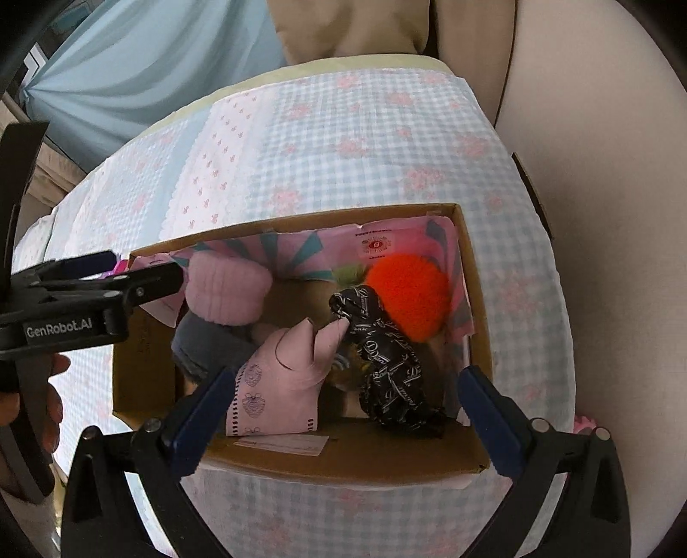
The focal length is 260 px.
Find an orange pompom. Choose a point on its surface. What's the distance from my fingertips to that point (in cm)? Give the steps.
Where the fingertips would meet: pixel (346, 366), depth ≈ 12.9 cm
Orange pompom: pixel (408, 296), depth ≈ 18.4 cm
Forward = object depth - fingertip depth = 18.4 - 12.9 = 5.5 cm
Right of the fingertips ≈ 4.5 cm
Down from the fingertips ≈ -3.4 cm
Straight-line distance = √(forward² + right² + down²) = √(5.5² + 4.5² + (-3.4)²) = 7.9 cm
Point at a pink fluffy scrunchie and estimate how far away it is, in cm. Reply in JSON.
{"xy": [228, 292], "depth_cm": 18.7}
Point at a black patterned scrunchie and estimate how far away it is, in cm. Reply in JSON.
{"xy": [387, 365], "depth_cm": 16.5}
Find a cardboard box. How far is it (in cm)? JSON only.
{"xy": [472, 301], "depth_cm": 13.5}
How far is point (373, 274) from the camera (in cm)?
19.6
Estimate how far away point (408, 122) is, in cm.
31.2
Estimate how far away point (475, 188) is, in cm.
26.0
